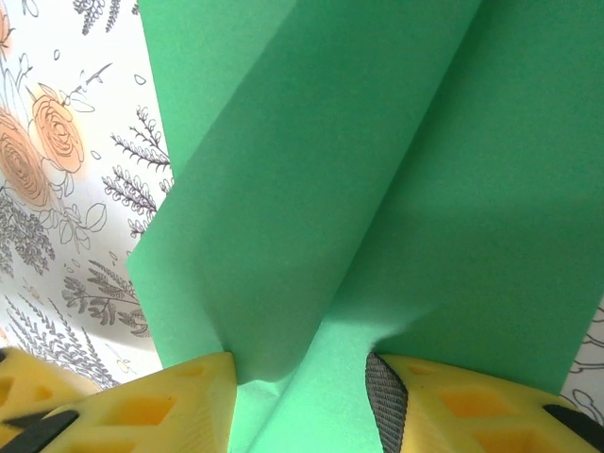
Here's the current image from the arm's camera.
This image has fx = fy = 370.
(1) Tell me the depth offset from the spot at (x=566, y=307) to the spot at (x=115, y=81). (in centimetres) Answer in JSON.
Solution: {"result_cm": 3.6}
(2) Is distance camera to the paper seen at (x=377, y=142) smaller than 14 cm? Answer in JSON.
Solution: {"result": true}
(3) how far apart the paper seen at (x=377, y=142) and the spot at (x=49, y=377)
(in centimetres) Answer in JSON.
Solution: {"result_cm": 12.3}
